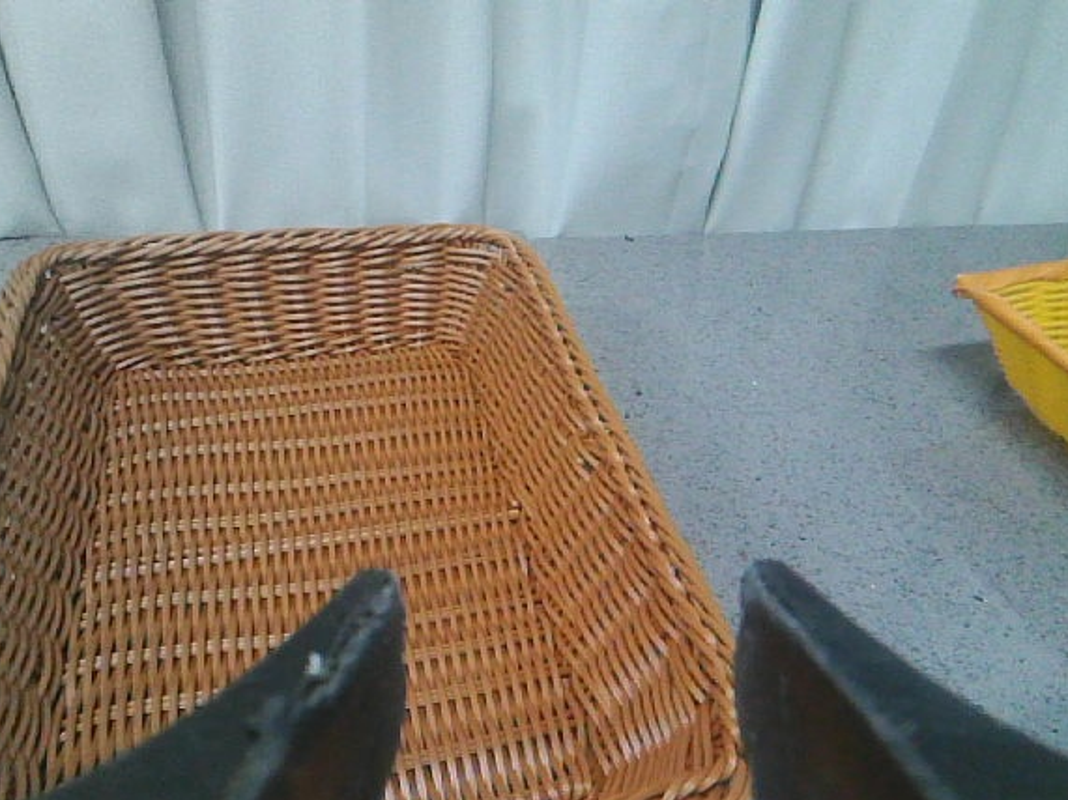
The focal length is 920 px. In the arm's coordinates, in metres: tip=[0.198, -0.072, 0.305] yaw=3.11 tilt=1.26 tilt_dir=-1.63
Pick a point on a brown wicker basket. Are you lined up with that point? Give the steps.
Brown wicker basket: pixel (221, 421)
Going straight down, the gripper lands: below the picture
Error right in the picture ~ -0.132 m
Error up in the picture ~ 0.254 m
Picture right, in the arm's axes = (cos(yaw), sin(yaw)) = (cos(3.11), sin(3.11)) = (-1.000, 0.032)
Picture up, in the arm's axes = (-sin(yaw), cos(yaw)) = (-0.032, -1.000)
Move = error right * picture right + error up * picture up = -0.132 * (-1.000, 0.032) + 0.254 * (-0.032, -1.000) = (0.124, -0.258) m
Target = tip + move = (0.198, -0.072) + (0.124, -0.258) = (0.322, -0.330) m
Length of the move = sqrt(0.124**2 + (-0.258)**2) = 0.286 m
Lined up (within 0.02 m)? 0.286 >= 0.02, so no
